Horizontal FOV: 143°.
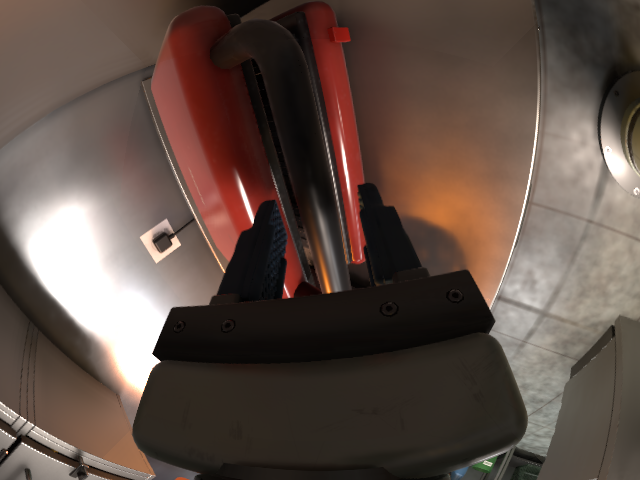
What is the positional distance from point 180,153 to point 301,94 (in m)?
0.207

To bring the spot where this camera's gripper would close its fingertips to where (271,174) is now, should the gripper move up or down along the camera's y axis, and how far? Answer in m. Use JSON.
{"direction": "up", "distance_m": 0.032}

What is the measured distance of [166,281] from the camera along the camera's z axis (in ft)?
1.816

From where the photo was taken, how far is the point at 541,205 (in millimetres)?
798

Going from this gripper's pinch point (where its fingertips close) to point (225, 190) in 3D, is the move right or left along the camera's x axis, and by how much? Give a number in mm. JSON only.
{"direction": "left", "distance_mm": 66}

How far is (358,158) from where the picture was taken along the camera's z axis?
9.59 inches

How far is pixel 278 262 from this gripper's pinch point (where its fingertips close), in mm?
41

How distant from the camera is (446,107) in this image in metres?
0.179

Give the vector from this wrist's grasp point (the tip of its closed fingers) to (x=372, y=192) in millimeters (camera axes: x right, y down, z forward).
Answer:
(27, -8, -23)

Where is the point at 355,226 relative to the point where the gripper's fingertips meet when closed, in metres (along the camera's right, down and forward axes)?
(0.039, 0.002, 0.128)

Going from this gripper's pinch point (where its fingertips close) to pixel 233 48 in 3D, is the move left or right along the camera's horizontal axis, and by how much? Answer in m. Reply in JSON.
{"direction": "left", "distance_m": 0.045}

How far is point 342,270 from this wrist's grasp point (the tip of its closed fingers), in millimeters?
42

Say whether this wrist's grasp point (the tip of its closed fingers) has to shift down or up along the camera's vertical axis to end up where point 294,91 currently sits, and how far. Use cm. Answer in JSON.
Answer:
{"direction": "up", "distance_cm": 4.8}

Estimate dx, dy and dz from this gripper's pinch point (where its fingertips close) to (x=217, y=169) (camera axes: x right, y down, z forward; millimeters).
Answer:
(-69, -30, 6)

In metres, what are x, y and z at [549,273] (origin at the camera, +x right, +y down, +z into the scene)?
(1.130, 0.165, 0.899)

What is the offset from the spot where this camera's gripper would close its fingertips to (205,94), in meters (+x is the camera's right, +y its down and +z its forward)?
(-0.070, -0.072, -0.024)

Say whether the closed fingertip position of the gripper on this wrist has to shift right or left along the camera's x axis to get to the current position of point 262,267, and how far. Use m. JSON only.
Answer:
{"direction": "left", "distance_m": 0.023}

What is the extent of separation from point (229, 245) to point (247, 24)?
21.3 centimetres

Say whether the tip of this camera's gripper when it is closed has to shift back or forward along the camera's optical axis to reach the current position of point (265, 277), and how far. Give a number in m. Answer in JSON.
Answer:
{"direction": "back", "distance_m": 0.044}

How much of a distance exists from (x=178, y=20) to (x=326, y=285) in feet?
0.659
